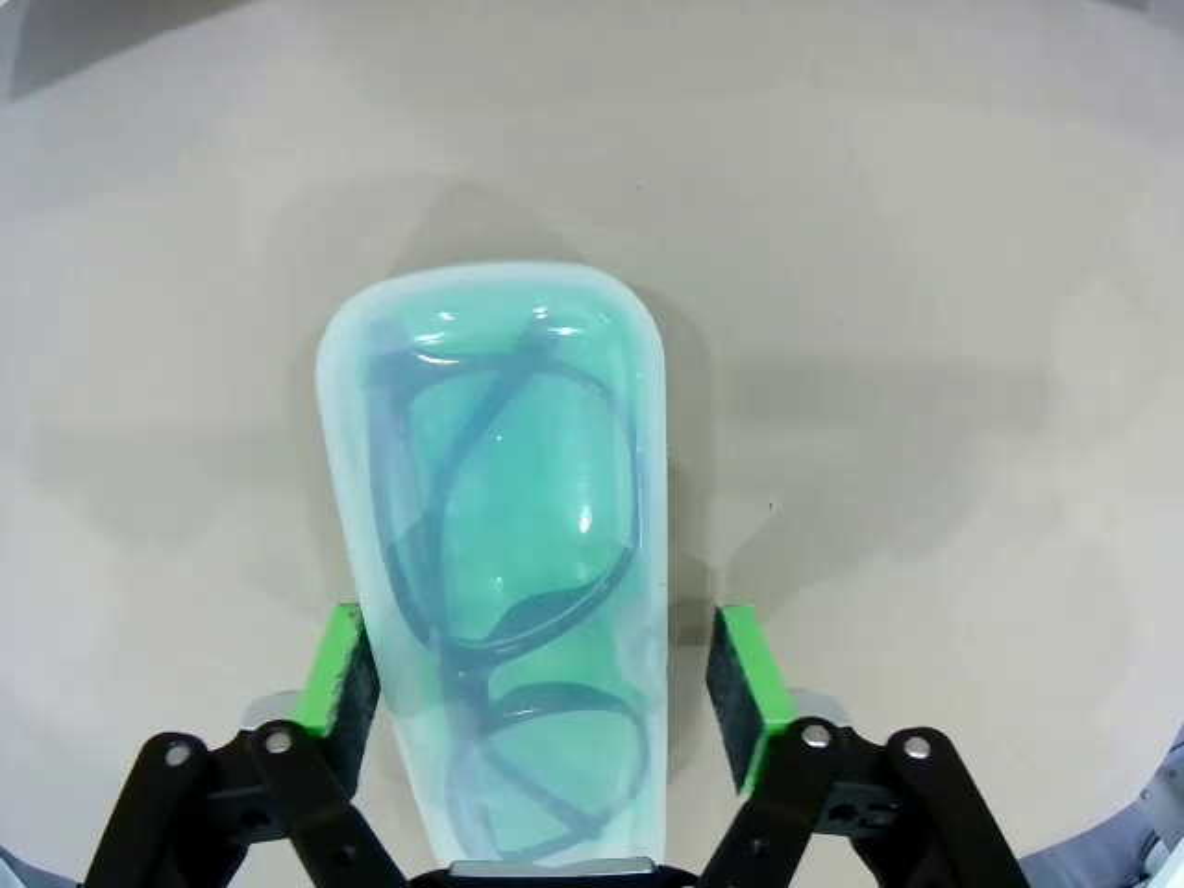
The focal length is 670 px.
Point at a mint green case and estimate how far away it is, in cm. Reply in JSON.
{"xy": [491, 393], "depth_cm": 11.9}
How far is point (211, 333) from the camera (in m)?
0.13
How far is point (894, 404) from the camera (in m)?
0.14
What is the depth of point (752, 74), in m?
0.12
